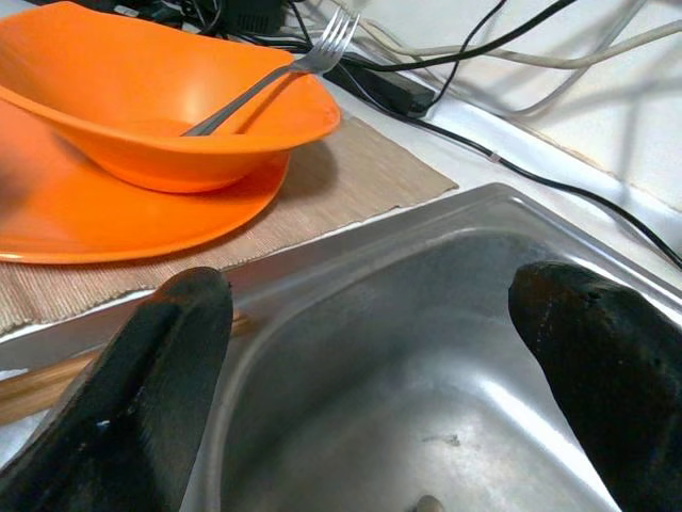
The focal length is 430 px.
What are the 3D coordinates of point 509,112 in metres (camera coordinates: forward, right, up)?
(0.468, 0.186, 0.152)

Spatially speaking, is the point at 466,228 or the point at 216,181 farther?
the point at 466,228

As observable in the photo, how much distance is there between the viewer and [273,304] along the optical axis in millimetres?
207

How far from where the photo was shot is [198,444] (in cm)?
8.2

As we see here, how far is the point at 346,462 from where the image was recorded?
1.105 feet

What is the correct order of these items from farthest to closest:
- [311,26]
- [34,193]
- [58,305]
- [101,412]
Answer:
[311,26] → [34,193] → [58,305] → [101,412]

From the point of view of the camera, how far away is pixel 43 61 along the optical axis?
9.55 inches

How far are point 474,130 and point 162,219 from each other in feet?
1.229

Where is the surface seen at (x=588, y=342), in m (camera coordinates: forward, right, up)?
(0.075, 0.044, -0.016)

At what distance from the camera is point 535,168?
1.468 ft

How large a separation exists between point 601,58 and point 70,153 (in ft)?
1.268

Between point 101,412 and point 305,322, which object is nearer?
point 101,412

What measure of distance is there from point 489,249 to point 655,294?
0.433 ft

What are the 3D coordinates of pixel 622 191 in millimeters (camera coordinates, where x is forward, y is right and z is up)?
(411, 274, 57)

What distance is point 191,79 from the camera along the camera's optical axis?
0.308m

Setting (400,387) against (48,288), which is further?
(400,387)

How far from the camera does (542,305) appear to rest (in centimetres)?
9.0

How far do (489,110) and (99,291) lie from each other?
44.3 cm

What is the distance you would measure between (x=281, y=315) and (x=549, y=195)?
13.31 inches

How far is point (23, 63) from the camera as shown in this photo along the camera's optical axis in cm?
22.9

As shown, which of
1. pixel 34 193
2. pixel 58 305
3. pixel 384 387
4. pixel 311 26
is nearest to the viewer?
pixel 58 305

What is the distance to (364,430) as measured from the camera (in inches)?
14.20

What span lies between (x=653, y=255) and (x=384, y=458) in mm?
302
